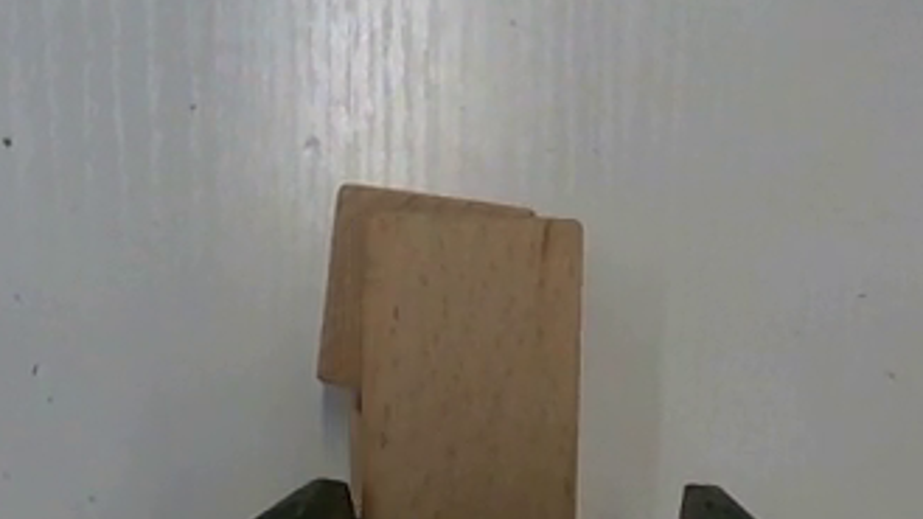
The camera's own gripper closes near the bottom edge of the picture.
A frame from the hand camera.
Counting only the direction the gripper points, the brown block @ (x=469, y=298) is ahead of the jaw tips by 0.02 m.
